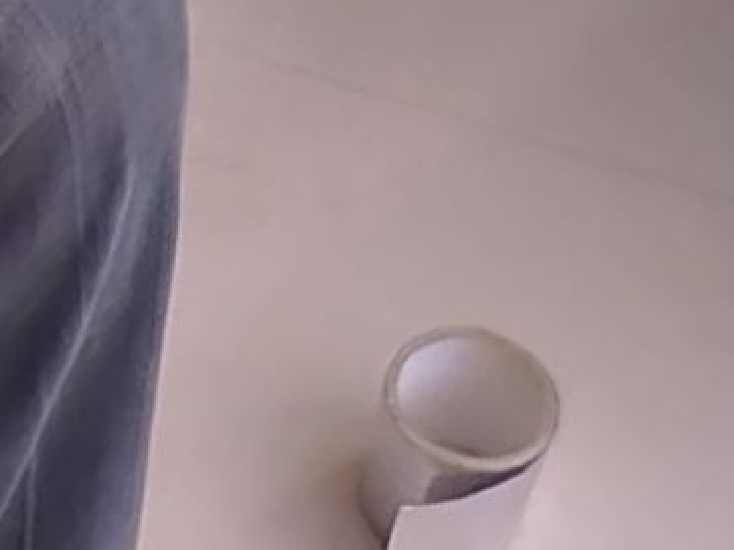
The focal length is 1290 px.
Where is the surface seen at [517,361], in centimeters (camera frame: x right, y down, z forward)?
(7.9, 4.6, 69.7)

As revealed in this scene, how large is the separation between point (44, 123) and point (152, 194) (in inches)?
1.99

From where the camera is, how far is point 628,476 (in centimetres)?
79.3

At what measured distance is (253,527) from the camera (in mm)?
726

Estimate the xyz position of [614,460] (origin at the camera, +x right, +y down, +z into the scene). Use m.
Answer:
(0.149, 0.112, 0.804)

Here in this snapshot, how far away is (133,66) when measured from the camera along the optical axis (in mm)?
311

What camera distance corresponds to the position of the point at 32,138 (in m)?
0.30

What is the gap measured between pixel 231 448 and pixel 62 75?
1.604ft

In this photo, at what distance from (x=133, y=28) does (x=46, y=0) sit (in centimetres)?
2.5

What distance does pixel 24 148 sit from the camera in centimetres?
29.8

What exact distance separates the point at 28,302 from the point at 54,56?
7.2 centimetres

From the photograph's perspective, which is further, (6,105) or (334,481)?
(334,481)

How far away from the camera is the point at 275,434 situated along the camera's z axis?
2.517 feet

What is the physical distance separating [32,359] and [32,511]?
83mm

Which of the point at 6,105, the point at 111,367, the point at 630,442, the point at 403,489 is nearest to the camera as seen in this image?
the point at 6,105

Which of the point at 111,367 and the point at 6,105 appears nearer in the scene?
the point at 6,105

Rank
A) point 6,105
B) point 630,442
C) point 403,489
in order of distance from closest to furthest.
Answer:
point 6,105 < point 403,489 < point 630,442

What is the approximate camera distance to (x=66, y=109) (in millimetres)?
299

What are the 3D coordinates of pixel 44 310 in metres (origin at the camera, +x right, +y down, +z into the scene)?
(-0.085, 0.009, 0.336)

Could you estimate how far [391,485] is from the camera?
0.72m

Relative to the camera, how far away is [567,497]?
30.22 inches

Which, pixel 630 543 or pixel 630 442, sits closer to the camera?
pixel 630 543

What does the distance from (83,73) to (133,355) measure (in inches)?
4.08
